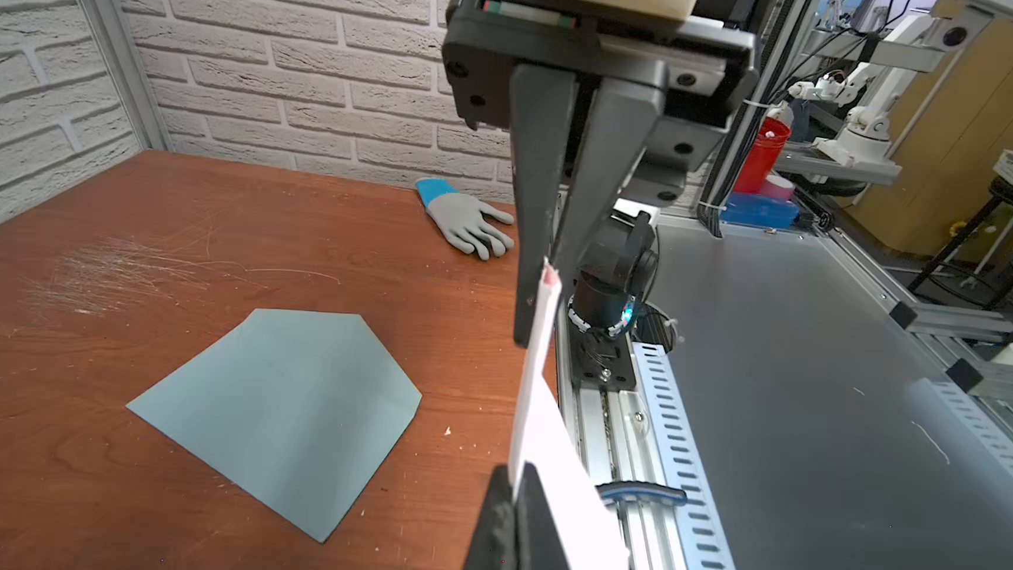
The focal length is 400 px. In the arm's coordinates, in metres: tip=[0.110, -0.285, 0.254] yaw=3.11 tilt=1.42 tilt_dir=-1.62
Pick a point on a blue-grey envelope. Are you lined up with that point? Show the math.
Blue-grey envelope: pixel (285, 412)
Spot straight below the gripper: (512, 485)
Error right in the picture ≈ -0.179 m
Error up in the picture ≈ 0.175 m
Picture right, in the arm's axes = (cos(yaw), sin(yaw)) = (cos(3.11), sin(3.11)) = (-1.000, 0.032)
Picture up, in the arm's axes = (-sin(yaw), cos(yaw)) = (-0.032, -1.000)
Move = error right * picture right + error up * picture up = -0.179 * (-1.000, 0.032) + 0.175 * (-0.032, -1.000) = (0.173, -0.181) m
New position = tip + move = (0.110, -0.285) + (0.173, -0.181) = (0.283, -0.466) m
Length of the move = sqrt(0.173^2 + (-0.181)^2) = 0.250 m
Lined up (within 0.02 m)? 0.250 >= 0.02, so no
